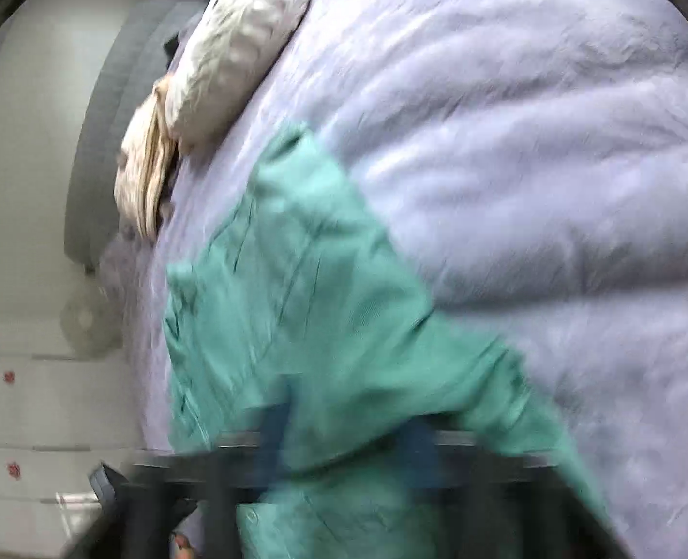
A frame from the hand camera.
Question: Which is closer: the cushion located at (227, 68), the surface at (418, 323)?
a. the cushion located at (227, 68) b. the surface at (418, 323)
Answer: b

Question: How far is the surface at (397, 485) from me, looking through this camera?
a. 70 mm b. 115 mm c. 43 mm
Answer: b

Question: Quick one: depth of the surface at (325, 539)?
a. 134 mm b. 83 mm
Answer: a

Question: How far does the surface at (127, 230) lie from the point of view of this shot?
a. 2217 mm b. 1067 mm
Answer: b

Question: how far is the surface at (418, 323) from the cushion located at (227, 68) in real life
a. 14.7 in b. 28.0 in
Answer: a

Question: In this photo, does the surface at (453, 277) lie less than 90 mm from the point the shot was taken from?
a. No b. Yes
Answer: a

